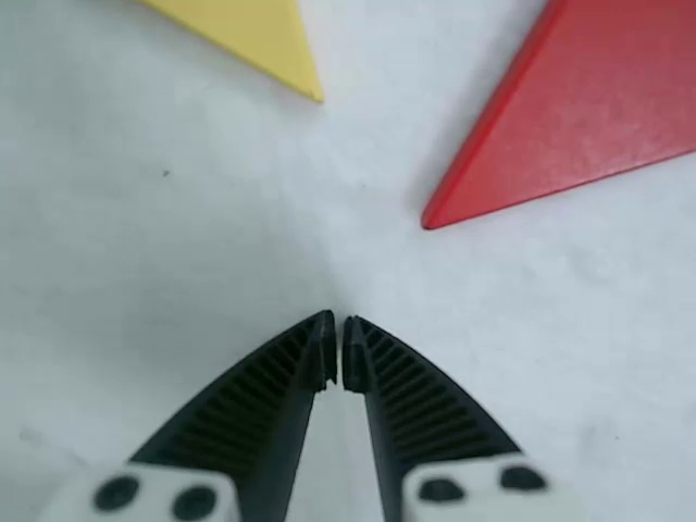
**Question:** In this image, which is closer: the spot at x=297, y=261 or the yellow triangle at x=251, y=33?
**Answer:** The yellow triangle at x=251, y=33.

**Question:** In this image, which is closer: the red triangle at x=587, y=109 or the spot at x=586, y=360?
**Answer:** The red triangle at x=587, y=109.

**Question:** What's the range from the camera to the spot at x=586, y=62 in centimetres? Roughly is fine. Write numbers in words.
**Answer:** Nine centimetres.

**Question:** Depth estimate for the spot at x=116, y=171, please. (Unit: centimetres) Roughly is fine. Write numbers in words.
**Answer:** Eleven centimetres.

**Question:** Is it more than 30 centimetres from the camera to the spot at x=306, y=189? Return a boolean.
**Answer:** False

